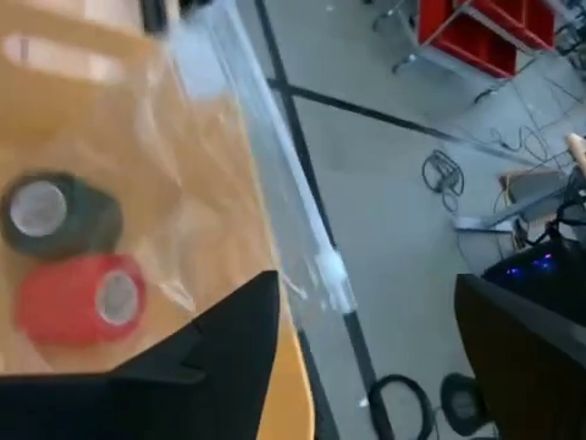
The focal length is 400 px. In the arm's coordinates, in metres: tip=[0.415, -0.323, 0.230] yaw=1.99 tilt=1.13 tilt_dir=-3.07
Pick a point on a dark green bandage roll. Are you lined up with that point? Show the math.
Dark green bandage roll: pixel (59, 218)
Spot straight below the gripper: (146, 417)
Error right in the picture ≈ -0.086 m
Error up in the picture ≈ 0.081 m
Picture right, in the arm's axes = (cos(yaw), sin(yaw)) = (cos(1.99), sin(1.99)) = (-0.407, 0.913)
Picture up, in the arm's axes = (-sin(yaw), cos(yaw)) = (-0.913, -0.407)
Move = error right × picture right + error up × picture up = -0.086 × (-0.407, 0.913) + 0.081 × (-0.913, -0.407) = (-0.039, -0.111) m
New position = tip + move = (0.415, -0.323) + (-0.039, -0.111) = (0.376, -0.434) m
Distance to move = √((-0.039)² + (-0.111)²) = 0.118 m
Lined up (within 0.02 m)? 0.118 ≥ 0.02, so no
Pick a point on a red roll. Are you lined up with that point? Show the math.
Red roll: pixel (81, 298)
Spot straight below the gripper: (146, 417)
Error right in the picture ≈ -0.060 m
Error up in the picture ≈ 0.047 m
Picture right, in the arm's axes = (cos(yaw), sin(yaw)) = (cos(1.99), sin(1.99)) = (-0.407, 0.913)
Picture up, in the arm's axes = (-sin(yaw), cos(yaw)) = (-0.913, -0.407)
Move = error right × picture right + error up × picture up = -0.060 × (-0.407, 0.913) + 0.047 × (-0.913, -0.407) = (-0.018, -0.074) m
New position = tip + move = (0.415, -0.323) + (-0.018, -0.074) = (0.397, -0.397) m
Distance to move = √((-0.018)² + (-0.074)²) = 0.076 m
Lined up (within 0.02 m)? 0.076 ≥ 0.02, so no
